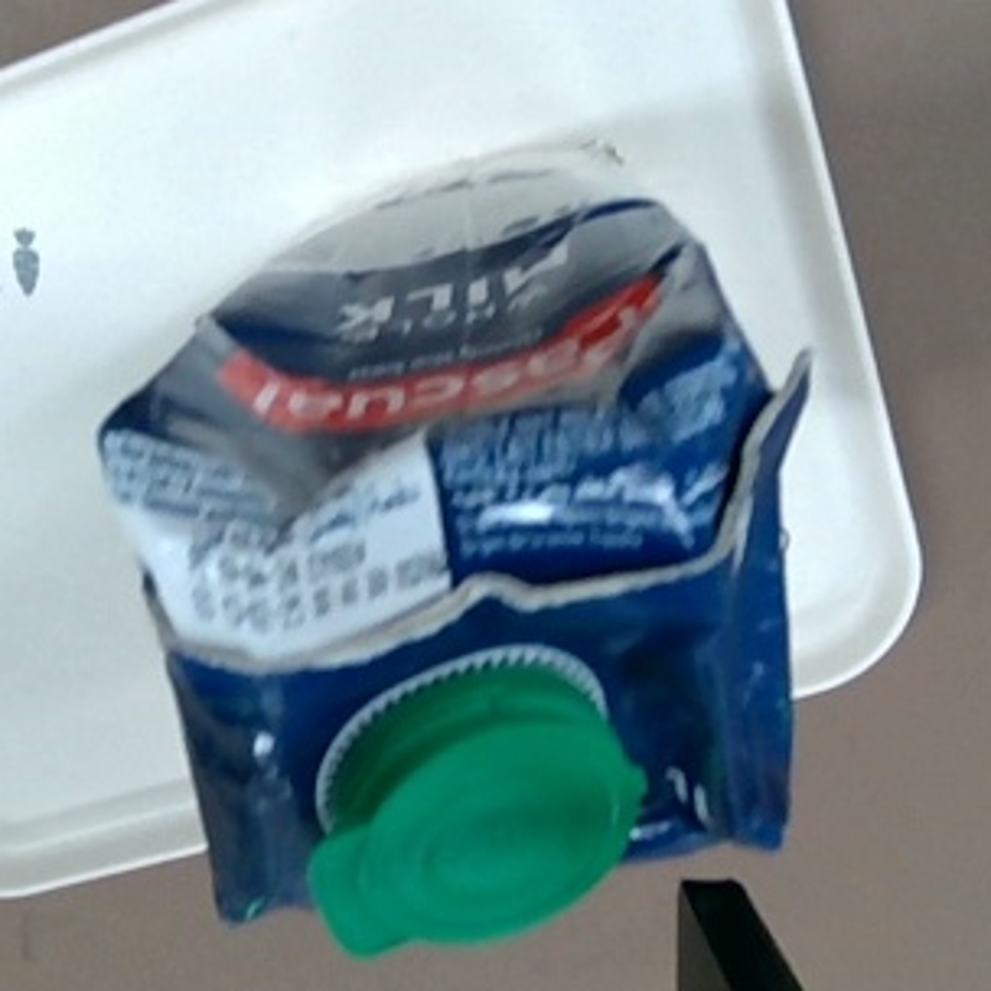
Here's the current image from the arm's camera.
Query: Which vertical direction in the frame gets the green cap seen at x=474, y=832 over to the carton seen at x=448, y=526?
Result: up
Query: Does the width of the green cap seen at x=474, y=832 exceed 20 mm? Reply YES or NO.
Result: YES
